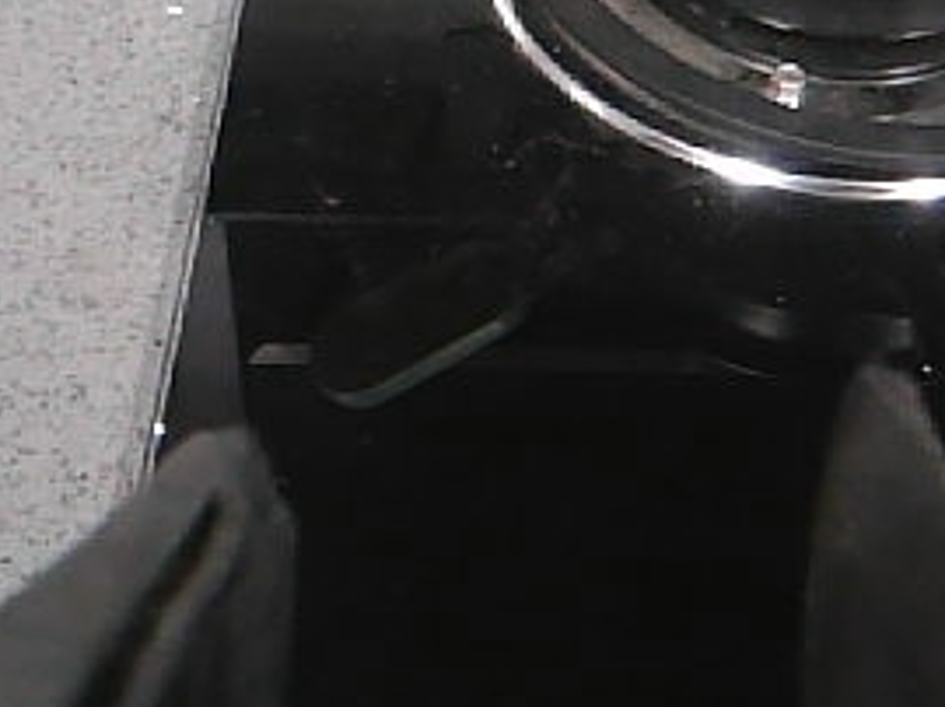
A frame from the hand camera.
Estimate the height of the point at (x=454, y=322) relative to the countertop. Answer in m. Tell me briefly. Its height is 0.000m.
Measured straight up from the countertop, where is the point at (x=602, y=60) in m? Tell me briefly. Its height is 0.016m.
